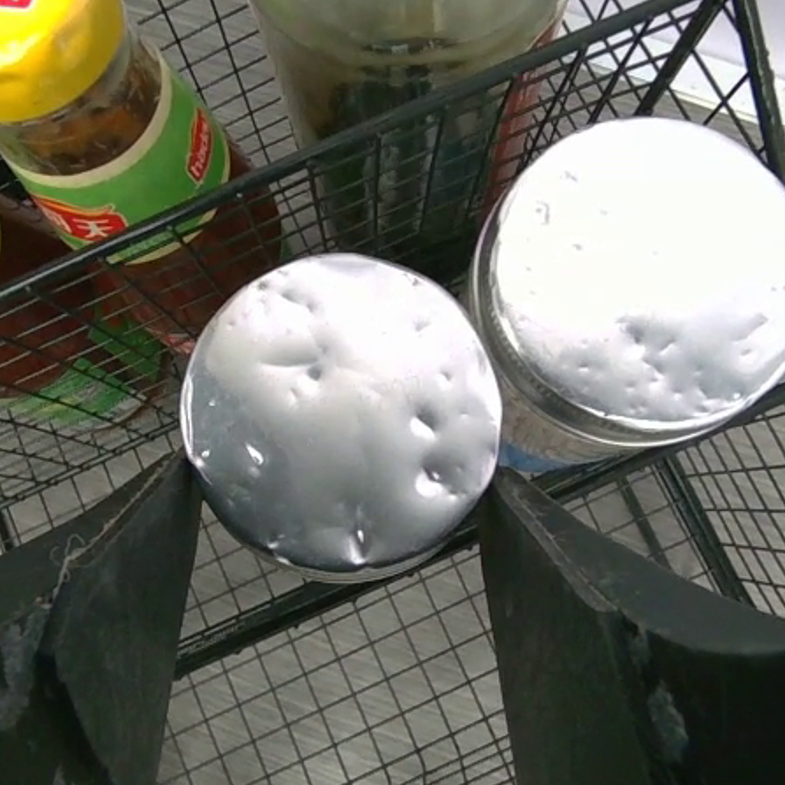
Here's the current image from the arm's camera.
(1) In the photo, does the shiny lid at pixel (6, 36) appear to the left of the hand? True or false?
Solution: true
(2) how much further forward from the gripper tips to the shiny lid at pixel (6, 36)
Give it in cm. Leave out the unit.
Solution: 1.9
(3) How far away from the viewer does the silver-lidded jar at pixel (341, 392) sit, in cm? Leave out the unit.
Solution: 12.0
